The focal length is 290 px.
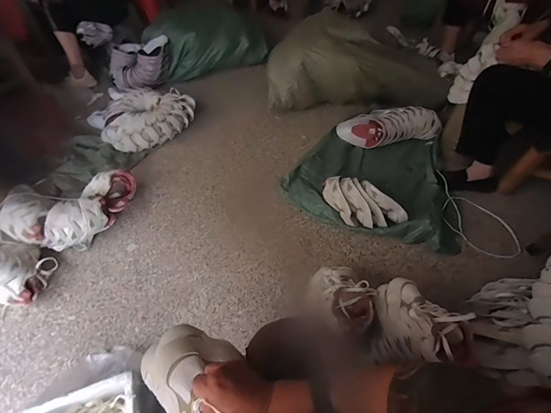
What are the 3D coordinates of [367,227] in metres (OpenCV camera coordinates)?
(0.343, 0.078, 1.098)

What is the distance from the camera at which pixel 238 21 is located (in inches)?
71.58

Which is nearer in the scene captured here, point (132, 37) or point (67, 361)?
point (67, 361)

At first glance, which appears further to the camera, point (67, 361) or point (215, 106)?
point (215, 106)

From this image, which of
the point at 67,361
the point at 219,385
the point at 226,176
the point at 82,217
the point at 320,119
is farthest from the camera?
the point at 320,119

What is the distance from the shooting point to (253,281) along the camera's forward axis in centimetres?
101.1

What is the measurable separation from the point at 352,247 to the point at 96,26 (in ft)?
6.858

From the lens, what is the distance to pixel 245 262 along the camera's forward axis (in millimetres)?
1059

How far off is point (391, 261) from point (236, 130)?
0.983m

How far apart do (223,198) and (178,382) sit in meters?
0.881

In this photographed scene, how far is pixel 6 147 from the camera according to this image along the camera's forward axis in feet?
3.885

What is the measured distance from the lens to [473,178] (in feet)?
3.988

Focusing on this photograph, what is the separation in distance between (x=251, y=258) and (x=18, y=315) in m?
0.764

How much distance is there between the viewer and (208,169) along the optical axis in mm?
1372

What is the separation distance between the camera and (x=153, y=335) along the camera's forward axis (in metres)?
0.913

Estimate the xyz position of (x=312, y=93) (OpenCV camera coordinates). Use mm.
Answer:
(193, -587, 1529)

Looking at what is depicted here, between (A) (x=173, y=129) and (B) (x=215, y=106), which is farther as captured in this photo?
(B) (x=215, y=106)

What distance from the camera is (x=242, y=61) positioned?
1.987 meters

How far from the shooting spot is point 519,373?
603 millimetres

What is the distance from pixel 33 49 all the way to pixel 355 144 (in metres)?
1.883

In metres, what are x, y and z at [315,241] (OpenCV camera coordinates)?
(0.151, 0.131, 1.105)

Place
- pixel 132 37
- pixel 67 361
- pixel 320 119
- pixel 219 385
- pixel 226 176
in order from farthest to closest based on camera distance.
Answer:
1. pixel 132 37
2. pixel 320 119
3. pixel 226 176
4. pixel 67 361
5. pixel 219 385

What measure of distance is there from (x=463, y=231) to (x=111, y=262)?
1.299 metres
